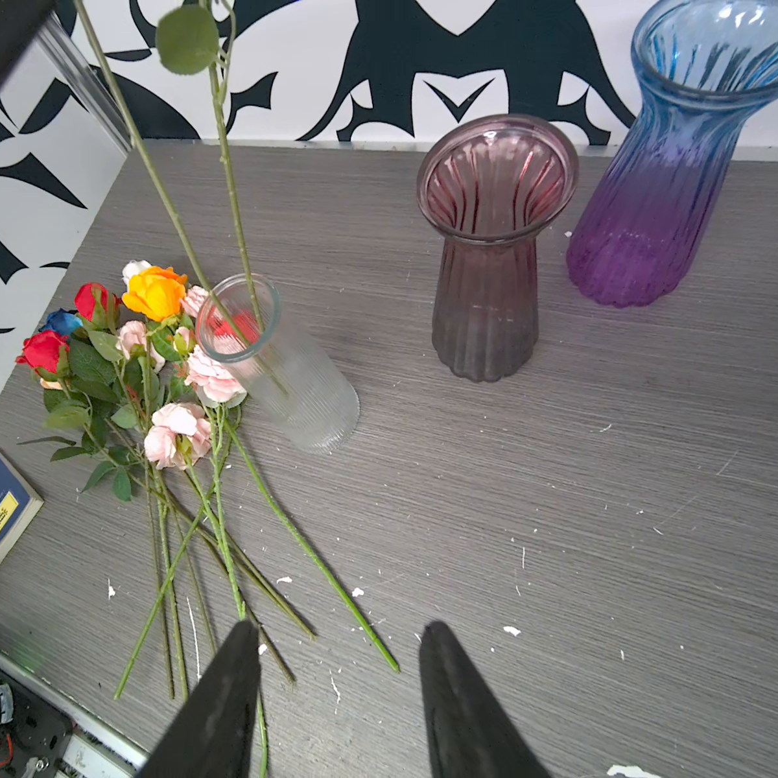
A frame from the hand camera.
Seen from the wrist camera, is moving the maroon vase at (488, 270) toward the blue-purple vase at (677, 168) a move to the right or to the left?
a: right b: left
a
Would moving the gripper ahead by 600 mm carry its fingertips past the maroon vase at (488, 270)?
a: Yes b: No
a
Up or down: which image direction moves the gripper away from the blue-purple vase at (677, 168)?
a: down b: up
a
